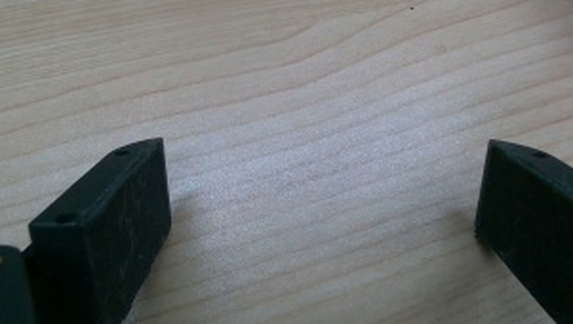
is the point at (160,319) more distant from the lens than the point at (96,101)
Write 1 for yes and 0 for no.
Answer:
0
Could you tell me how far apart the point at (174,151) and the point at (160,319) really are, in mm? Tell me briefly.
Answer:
About 42 mm, straight-line.
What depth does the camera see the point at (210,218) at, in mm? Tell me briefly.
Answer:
105 mm.
